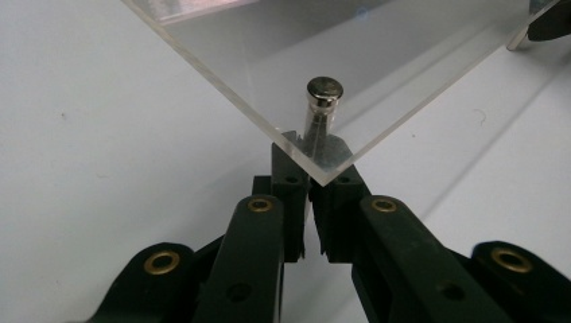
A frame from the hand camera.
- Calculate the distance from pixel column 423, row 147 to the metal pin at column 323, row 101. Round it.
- about 0.09 meters
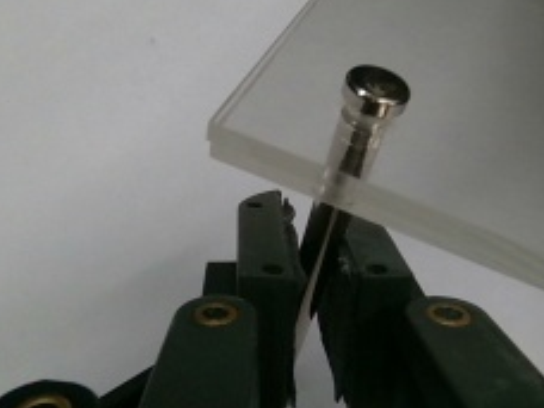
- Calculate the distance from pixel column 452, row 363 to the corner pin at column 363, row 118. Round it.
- about 0.04 meters
